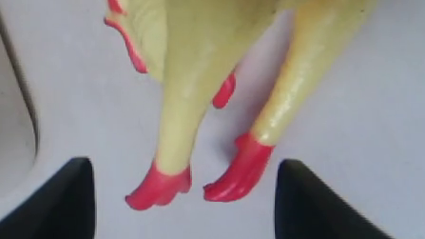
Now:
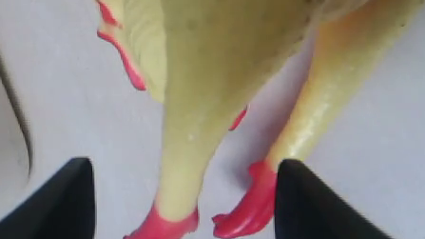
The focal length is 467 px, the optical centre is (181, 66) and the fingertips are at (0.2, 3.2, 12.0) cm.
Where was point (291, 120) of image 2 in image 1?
[272, 96]
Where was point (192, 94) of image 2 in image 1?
[187, 58]
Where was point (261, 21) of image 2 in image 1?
out of view
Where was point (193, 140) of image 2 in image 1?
[187, 98]
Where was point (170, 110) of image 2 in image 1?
[168, 77]
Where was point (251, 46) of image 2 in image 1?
[234, 17]
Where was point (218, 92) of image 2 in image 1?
[209, 57]
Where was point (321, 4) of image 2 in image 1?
out of view
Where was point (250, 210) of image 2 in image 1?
[235, 177]
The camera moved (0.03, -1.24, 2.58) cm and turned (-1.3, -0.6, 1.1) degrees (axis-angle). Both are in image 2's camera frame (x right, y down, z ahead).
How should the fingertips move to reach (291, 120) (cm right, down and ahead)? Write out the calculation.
Match in image 1: (272, 96)
Lens distortion: small
With the camera's turn undone = (272, 96) rotated by (1.3, 0.6, -1.1) degrees = (277, 84)
Parallax in y = 84 − 120 = -36 px
Pixels from centre = 84 − 66 = 18 px
Depth = (focal length × move down − pixels from centre × move ahead) ÷ parallax = (467 × (-1.24) − 18 × 2.58) ÷ (-36) = (-579.08 − 46.44) ÷ (-36) = -625.52 ÷ (-36) = 17.4 cm
Right of the camera = (x − centre x) × depth ÷ focal length = (291 − 181) × 17.4 ÷ 467 = 4.1 cm
Down from the camera = (y − centre y) × depth ÷ focal length = (120 − 66) × 17.4 ÷ 467 = 2.0 cm
From the fingertips = (right, down, depth) − fingertips = (4.1, 2.0, 17.4) − (0.2, 3.2, 12.0) = (3.9, -1.2, 5.4) cm
Would the fingertips close on that exact spot? no
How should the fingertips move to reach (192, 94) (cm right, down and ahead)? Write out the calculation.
Match in image 1: (187, 58)
Lens distortion: small
With the camera's turn undone = (187, 58) rotated by (1.3, 0.6, -1.1) degrees = (192, 47)
Parallax in y = 47 − 94 = -47 px
Pixels from centre = 47 − 66 = -19 px
Depth = (focal length × move down − pixels from centre × move ahead) ÷ parallax = (467 × (-1.24) − (-19) × 2.58) ÷ (-47) = (-579.08 − (-49.02)) ÷ (-47) = -530.06 ÷ (-47) = 11.3 cm
Right of the camera = (x − centre x) × depth ÷ focal length = (192 − 181) × 11.3 ÷ 467 = 0.3 cm
Down from the camera = (y − centre y) × depth ÷ focal length = (94 − 66) × 11.3 ÷ 467 = 0.7 cm
From the fingertips = (right, down, depth) − fingertips = (0.3, 0.7, 11.3) − (0.2, 3.2, 12.0) = (0.1, -2.5, -0.7) cm
Would the fingertips close on that exact spot? no
